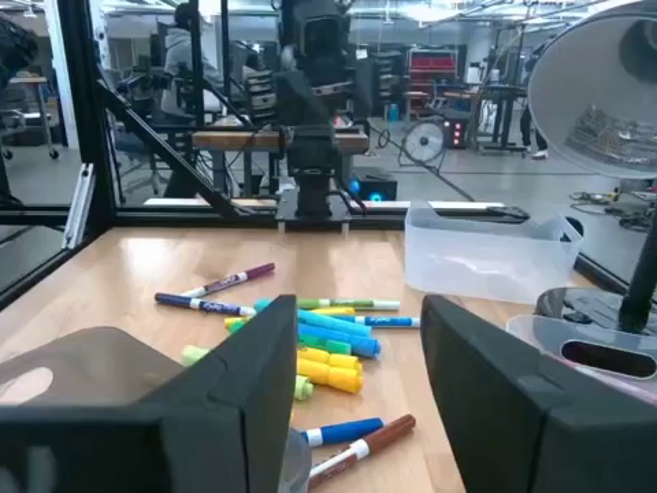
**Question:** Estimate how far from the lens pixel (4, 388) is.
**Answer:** 294 millimetres

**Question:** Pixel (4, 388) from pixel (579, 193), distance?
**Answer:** 4213 millimetres

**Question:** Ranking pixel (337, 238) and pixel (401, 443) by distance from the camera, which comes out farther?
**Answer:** Pixel (337, 238)

